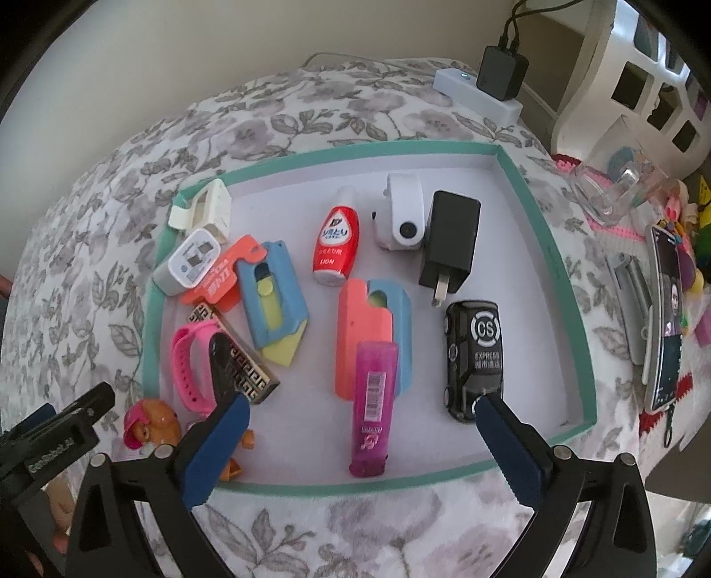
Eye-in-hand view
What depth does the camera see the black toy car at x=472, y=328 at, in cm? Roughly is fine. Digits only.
14
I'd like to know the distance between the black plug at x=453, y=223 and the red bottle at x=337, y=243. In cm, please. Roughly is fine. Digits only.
7
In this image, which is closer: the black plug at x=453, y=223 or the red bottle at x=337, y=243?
black plug
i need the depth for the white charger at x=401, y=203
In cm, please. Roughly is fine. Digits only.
15
